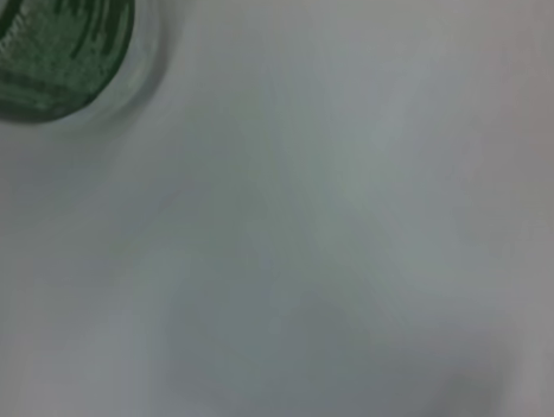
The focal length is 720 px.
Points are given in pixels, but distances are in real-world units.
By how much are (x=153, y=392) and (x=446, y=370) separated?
3.32 inches

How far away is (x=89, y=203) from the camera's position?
0.693 feet

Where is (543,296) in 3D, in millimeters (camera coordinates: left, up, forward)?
(-70, -23, 189)

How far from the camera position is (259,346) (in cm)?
20.3

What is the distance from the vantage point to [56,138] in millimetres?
213

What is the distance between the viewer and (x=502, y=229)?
191 mm

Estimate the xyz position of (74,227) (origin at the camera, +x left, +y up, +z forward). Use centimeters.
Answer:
(6.0, -0.6, 21.2)

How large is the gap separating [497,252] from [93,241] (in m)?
0.114

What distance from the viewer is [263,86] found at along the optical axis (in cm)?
20.2

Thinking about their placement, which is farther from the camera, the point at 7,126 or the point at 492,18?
the point at 7,126

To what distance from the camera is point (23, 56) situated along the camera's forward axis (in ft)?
0.466

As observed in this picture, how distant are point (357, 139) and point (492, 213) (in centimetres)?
4.1

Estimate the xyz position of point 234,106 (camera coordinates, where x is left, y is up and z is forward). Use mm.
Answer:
(12, 29, 203)

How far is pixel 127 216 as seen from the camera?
0.209m

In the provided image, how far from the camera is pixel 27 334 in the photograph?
216 millimetres

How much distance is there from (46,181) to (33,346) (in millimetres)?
50

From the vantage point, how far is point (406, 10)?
0.638ft

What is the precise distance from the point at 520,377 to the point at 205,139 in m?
0.107
